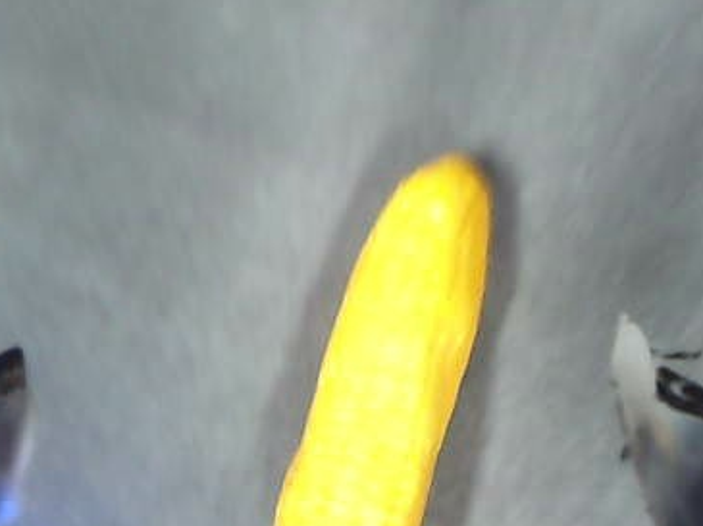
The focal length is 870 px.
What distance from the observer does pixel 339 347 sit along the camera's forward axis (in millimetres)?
251

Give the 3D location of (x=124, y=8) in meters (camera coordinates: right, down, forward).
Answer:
(-0.087, -0.097, 0.324)

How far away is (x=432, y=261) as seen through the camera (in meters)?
0.25

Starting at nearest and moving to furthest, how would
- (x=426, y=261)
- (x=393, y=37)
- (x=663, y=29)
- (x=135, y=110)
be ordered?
1. (x=426, y=261)
2. (x=663, y=29)
3. (x=393, y=37)
4. (x=135, y=110)

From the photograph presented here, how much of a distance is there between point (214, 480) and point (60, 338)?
0.250 ft

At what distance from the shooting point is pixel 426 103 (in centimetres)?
28.8

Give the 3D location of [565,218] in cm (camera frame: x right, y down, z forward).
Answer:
(6.6, -1.4, 27.1)

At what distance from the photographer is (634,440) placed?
0.10 m

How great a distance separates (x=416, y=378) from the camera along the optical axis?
242 millimetres

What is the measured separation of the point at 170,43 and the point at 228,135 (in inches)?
1.77

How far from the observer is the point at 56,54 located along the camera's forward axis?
32.7 centimetres

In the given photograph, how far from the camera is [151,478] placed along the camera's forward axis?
0.29 meters

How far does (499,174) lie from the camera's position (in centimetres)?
27.8

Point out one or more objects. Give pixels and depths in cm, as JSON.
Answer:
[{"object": "corn", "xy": [393, 384], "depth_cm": 24.2}]

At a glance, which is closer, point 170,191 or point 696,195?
point 696,195

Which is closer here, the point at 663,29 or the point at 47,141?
the point at 663,29

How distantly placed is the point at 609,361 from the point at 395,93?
110mm

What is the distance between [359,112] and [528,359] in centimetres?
9.9
